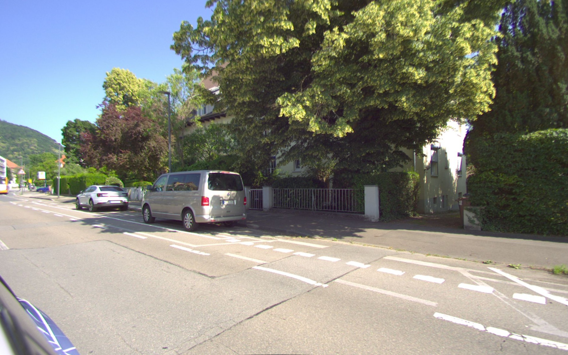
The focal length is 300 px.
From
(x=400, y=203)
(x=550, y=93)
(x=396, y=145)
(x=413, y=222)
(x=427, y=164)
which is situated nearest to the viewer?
(x=550, y=93)

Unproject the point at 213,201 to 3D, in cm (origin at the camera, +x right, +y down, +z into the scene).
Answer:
(-204, 75, 913)

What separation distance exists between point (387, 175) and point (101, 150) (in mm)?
24294

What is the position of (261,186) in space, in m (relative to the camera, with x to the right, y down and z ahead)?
(-1.05, 0.57, 17.12)

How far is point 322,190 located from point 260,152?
3.83 m

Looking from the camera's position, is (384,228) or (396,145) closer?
(384,228)

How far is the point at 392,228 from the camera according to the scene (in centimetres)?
934

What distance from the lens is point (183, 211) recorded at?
31.9 feet

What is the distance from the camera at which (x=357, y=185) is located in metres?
11.9

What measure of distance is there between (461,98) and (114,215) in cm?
1608

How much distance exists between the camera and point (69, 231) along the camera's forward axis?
10015 millimetres

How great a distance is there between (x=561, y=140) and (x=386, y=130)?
430cm

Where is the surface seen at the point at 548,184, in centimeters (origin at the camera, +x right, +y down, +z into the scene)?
(670, 19, 736)

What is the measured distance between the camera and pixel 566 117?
7.54 meters

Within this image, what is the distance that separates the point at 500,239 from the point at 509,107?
348cm

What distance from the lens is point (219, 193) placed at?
9.34 meters

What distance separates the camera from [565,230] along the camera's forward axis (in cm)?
737

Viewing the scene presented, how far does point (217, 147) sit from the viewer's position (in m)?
20.8

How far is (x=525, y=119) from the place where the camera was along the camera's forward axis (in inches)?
310

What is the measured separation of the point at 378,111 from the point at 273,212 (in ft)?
20.6

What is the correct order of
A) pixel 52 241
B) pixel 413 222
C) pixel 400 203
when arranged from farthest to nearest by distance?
pixel 400 203, pixel 413 222, pixel 52 241

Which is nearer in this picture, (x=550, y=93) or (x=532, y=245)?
(x=532, y=245)
